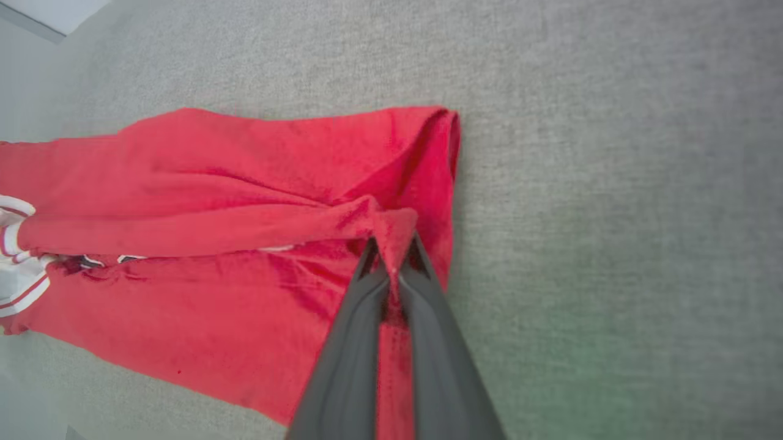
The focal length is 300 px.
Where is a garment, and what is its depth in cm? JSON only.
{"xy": [214, 244], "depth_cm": 15.2}
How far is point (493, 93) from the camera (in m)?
0.12
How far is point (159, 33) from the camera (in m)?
0.24
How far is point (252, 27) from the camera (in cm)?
18.4
